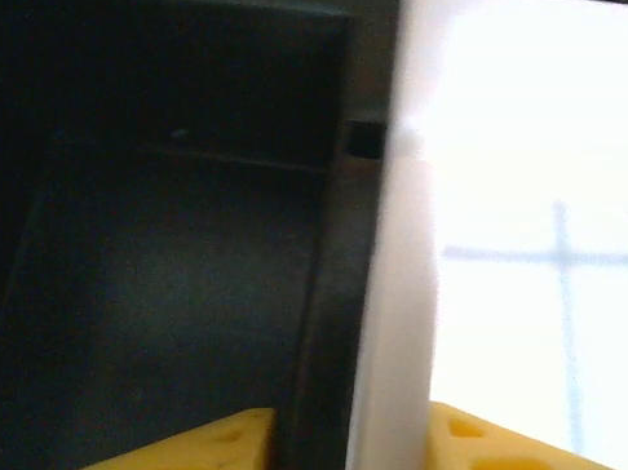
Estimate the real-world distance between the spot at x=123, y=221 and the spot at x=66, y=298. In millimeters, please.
Approximately 30 mm
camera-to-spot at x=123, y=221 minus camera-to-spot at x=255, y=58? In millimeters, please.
Approximately 45 mm
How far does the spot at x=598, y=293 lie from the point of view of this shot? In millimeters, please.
Approximately 157 mm
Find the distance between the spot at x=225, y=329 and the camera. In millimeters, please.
Approximately 156 mm
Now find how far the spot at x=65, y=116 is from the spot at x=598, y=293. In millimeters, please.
Approximately 176 mm
